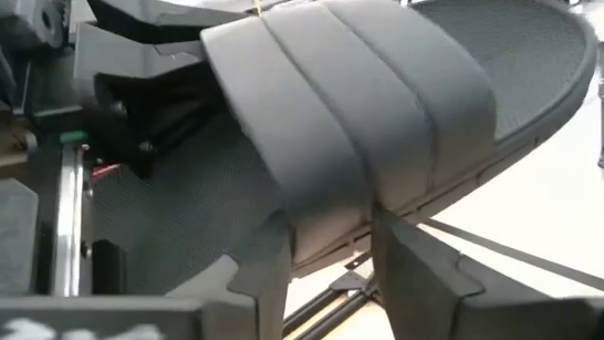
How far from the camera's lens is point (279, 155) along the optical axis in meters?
0.098

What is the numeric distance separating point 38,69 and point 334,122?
0.329 ft

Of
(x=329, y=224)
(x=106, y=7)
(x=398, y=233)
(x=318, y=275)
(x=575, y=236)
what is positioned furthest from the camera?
(x=575, y=236)

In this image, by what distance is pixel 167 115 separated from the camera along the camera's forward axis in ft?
0.469

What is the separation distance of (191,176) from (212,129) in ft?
0.083

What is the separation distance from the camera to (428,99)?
0.355 feet

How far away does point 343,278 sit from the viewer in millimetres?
720

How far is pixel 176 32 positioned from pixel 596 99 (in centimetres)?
388.9

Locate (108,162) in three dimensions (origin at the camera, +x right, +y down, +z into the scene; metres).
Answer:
(-0.073, -0.003, 0.132)

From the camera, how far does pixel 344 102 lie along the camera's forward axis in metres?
0.105

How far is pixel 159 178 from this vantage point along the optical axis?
15.5 cm

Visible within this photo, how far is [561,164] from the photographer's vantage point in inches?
92.91

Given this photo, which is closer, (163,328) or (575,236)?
(163,328)

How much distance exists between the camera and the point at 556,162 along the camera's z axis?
7.886 ft

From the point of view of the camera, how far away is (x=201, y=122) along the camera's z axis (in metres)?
0.159

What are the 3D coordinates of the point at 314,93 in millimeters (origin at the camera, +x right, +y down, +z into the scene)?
(4, -23, 106)

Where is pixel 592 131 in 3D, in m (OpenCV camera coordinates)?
(2.123, -0.284, 2.609)

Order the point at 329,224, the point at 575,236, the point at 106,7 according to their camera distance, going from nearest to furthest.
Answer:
the point at 329,224 → the point at 106,7 → the point at 575,236

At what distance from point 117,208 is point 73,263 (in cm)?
4.7

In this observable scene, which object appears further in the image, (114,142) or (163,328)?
(114,142)

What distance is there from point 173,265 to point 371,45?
0.350 ft

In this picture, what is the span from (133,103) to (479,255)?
2042mm

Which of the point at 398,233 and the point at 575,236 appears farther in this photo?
the point at 575,236
